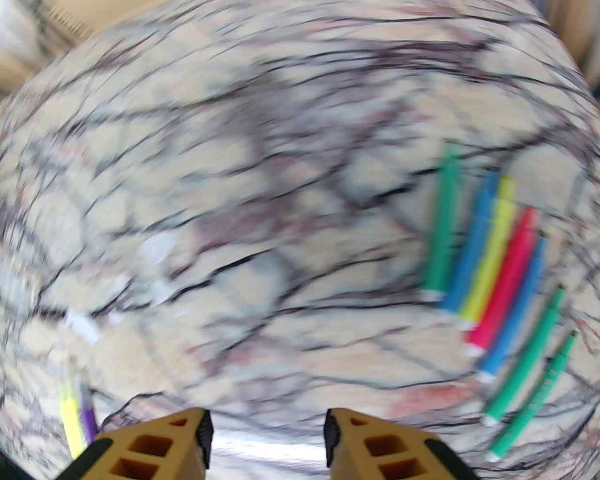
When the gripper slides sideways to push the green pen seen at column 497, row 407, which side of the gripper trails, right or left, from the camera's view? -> Left
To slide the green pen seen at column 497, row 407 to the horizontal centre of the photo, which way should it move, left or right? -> Left
